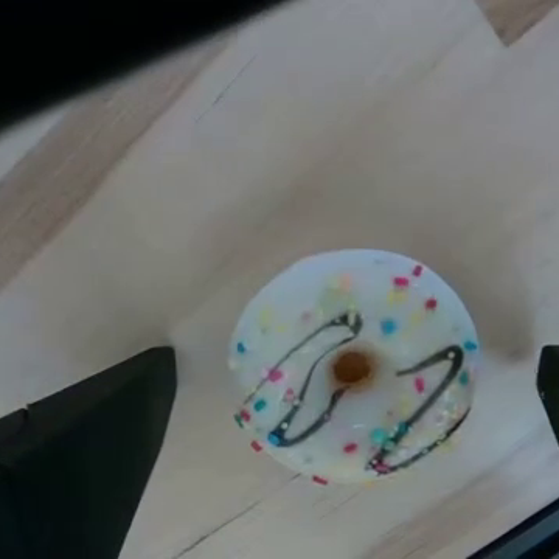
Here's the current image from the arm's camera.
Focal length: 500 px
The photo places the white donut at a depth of ten centimetres.
